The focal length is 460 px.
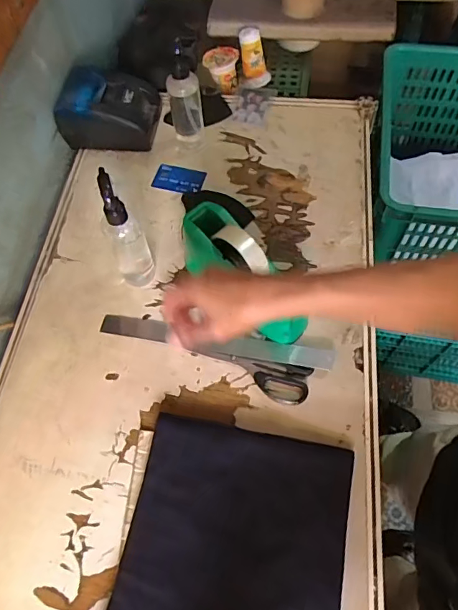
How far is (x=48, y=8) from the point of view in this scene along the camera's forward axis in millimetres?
731

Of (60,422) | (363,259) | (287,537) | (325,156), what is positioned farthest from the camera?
(325,156)

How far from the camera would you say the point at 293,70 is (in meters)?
1.00

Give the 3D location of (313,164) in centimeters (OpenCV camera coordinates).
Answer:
(14.2, -23.5, 76.3)

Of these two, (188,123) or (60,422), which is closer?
(60,422)

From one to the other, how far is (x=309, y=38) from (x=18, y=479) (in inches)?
37.72

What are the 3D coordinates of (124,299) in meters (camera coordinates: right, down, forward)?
(-0.153, -0.008, 0.664)

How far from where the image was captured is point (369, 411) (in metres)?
0.57

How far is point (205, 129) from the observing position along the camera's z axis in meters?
0.80

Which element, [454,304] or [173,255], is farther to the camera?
[173,255]

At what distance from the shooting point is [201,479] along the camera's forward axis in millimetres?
528

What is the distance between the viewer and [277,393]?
584 mm

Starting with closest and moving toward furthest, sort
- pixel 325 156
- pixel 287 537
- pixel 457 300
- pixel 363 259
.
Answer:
pixel 457 300
pixel 287 537
pixel 363 259
pixel 325 156

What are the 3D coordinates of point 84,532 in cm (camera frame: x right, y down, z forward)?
(-16.6, 26.1, 52.2)

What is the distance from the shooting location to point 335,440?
55.4cm

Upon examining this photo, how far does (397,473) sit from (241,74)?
827mm

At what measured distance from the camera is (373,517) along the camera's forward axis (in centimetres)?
51.7

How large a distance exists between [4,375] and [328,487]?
0.44m

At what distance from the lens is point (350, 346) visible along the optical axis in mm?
606

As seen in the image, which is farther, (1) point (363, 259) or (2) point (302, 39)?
(2) point (302, 39)

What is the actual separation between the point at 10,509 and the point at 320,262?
517mm

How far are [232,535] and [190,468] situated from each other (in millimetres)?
85

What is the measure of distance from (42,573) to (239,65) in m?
0.94
